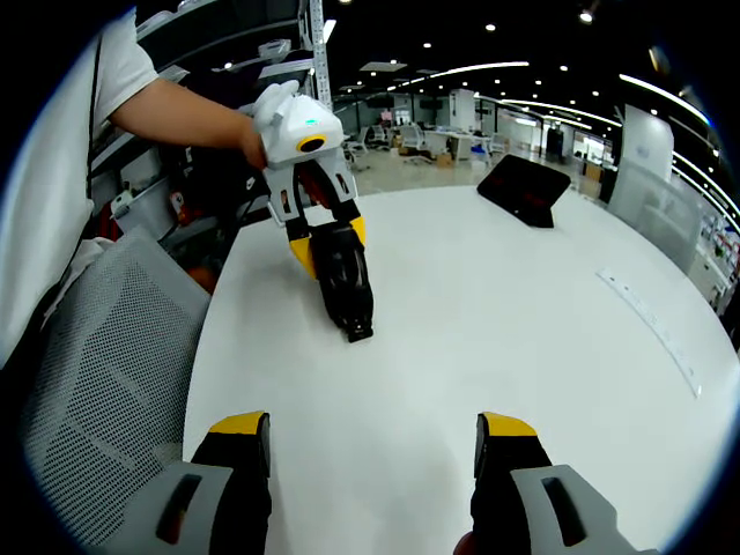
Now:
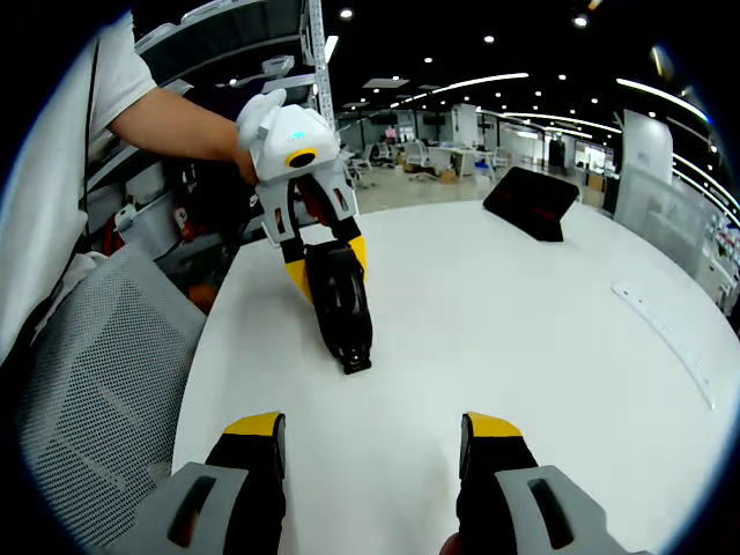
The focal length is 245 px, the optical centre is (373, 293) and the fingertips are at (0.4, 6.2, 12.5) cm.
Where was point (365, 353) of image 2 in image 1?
[368, 322]
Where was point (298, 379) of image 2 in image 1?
[302, 352]
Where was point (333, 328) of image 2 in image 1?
[337, 301]
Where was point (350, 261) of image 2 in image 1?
[353, 239]
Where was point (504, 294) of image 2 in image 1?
[495, 274]
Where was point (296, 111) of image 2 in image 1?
[307, 100]
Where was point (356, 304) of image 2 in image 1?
[359, 278]
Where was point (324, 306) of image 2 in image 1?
[329, 281]
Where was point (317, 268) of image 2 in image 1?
[323, 245]
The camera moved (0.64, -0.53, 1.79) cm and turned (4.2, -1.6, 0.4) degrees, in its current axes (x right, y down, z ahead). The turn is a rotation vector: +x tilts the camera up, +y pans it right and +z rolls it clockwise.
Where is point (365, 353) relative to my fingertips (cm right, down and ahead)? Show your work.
Match in image 1: (368, 322)
Lens distortion: too large to triangulate
Depth by eye ~ 20.1 cm
Right of the camera = (x - centre x) * depth / focal length = (365 - 373) * 20.1 / 245 = -0.7 cm
Down from the camera = (y - centre y) * depth / focal length = (353 - 293) * 20.1 / 245 = 4.9 cm
From the fingertips = (right, down, depth) - fingertips = (-0.7, 4.9, 20.1) - (0.4, 6.2, 12.5) = (-1.1, -1.3, 7.6) cm
Is that point where the fingertips would close? no
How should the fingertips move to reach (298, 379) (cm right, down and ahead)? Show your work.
Match in image 1: (302, 352)
Lens distortion: too large to triangulate
Depth by eye ~ 19.8 cm
Right of the camera ~ -6.5 cm
Down from the camera ~ 7.5 cm
From the fingertips = (right, down, depth) - fingertips = (-6.5, 7.5, 19.8) - (0.4, 6.2, 12.5) = (-6.9, 1.3, 7.3) cm
Is that point where the fingertips would close? no
